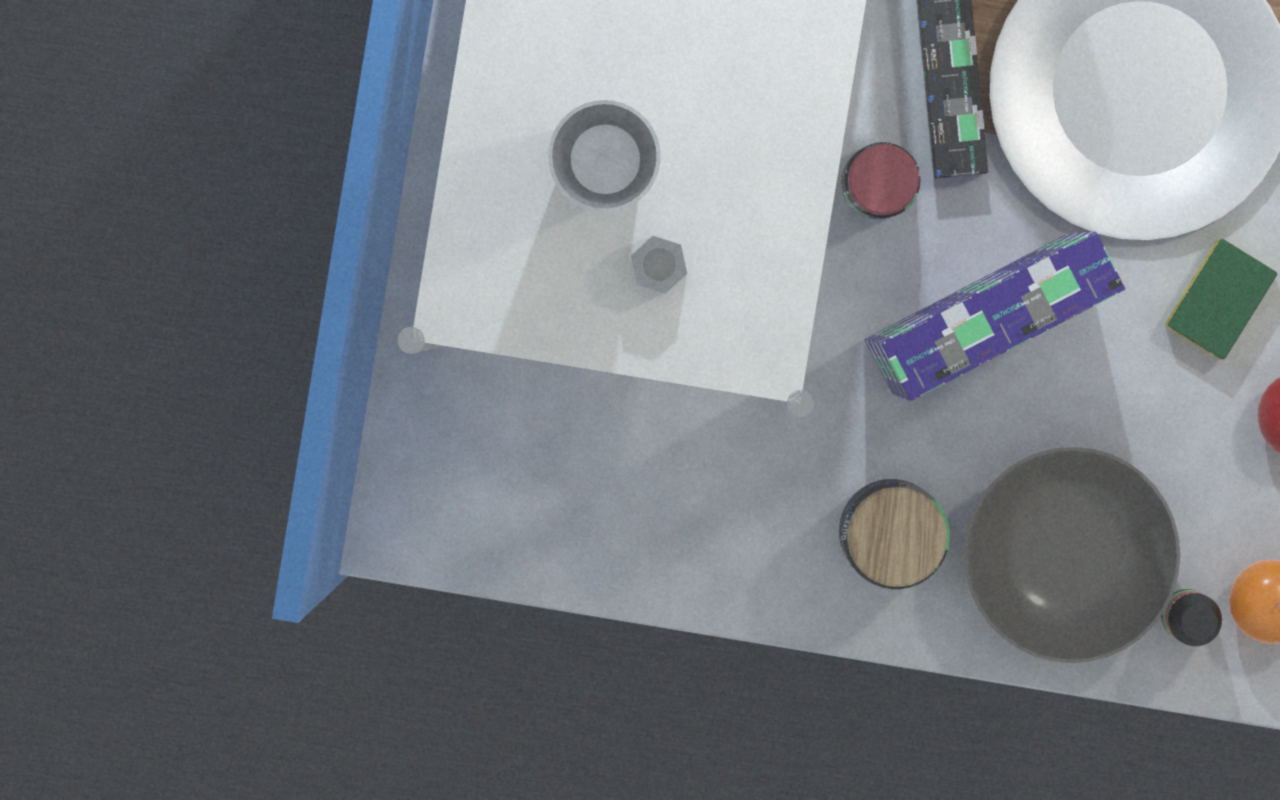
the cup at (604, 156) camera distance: 3.5 m.
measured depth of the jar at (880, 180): 3.9 m.
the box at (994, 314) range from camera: 3.7 m.
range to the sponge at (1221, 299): 4.0 m.
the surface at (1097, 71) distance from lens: 4.0 m.
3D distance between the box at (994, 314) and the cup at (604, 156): 0.4 m.
